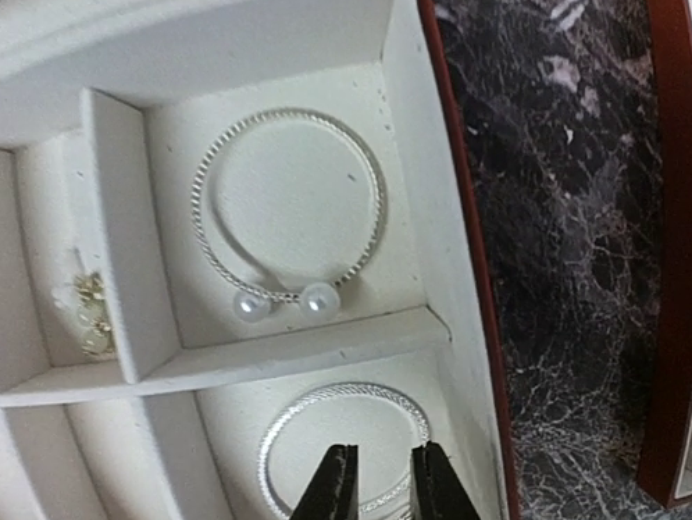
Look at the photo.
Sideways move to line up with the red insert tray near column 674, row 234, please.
Right 10.6 cm.

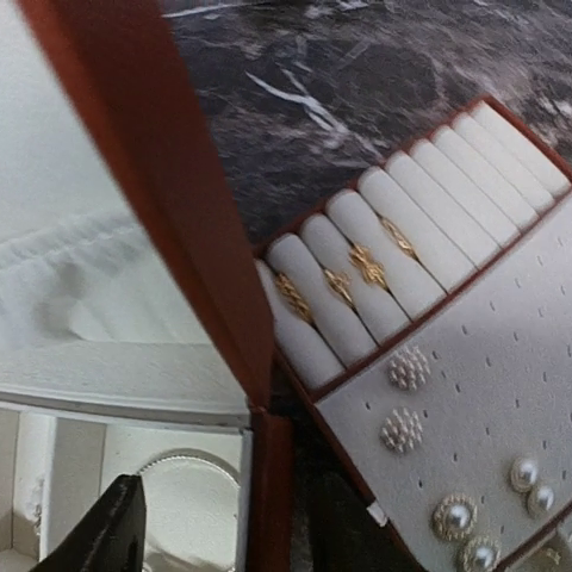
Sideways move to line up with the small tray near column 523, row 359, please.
Right 10.3 cm.

